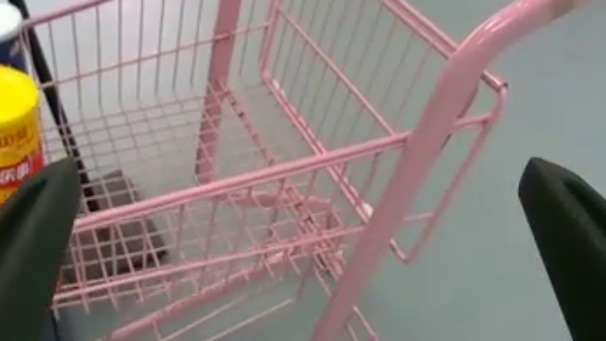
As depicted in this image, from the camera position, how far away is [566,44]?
6.472 ft

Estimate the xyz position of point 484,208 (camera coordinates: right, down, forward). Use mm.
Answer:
(431, 95, 1417)

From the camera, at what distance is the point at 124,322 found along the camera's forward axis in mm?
1133

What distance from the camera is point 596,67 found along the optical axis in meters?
1.890

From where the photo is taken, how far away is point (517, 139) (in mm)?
1632

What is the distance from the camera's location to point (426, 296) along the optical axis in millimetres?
1233

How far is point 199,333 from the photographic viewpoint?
3.608 feet

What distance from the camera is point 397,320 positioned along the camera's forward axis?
1.187 meters

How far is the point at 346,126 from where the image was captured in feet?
5.379

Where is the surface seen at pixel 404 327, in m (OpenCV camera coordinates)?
(0.204, 0.322, 1.178)

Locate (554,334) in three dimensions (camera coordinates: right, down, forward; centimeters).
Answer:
(50.3, 33.3, 119.2)

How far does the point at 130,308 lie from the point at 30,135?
84.5cm

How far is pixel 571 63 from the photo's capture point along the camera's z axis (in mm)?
1899
